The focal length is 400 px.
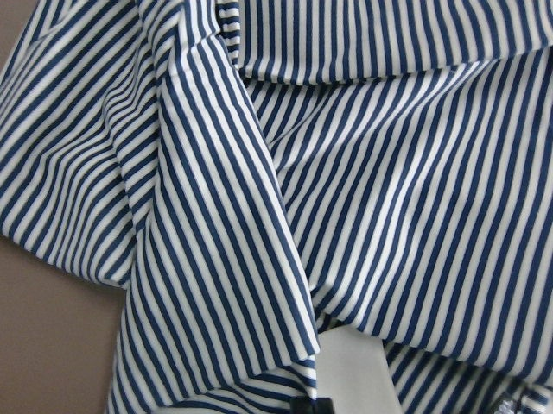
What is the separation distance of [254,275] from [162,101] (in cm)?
8.6

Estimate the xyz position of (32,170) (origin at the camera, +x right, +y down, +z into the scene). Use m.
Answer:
(-0.118, -0.017, 0.193)

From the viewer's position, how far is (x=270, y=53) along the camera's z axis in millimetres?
201

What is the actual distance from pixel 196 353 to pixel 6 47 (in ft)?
0.642

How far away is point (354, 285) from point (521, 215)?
78 millimetres

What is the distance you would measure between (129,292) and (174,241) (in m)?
0.033

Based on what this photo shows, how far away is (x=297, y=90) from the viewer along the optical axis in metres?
0.197

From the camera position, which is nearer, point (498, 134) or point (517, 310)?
point (517, 310)

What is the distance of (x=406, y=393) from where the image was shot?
0.570 ft

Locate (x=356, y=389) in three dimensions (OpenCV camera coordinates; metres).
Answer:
(0.034, 0.080, 0.173)

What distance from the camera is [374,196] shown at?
0.175m

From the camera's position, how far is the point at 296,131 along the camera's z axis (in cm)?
18.5

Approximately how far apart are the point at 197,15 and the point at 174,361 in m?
0.154

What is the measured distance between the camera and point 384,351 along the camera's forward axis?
6.96 inches

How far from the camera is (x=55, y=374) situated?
0.606ft

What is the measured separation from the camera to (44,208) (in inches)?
7.59

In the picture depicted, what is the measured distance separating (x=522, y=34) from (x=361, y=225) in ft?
0.356

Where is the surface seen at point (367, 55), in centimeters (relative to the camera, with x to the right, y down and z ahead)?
(4.2, -7.1, 18.7)

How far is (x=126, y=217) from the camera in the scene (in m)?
0.184

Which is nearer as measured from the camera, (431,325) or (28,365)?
(431,325)
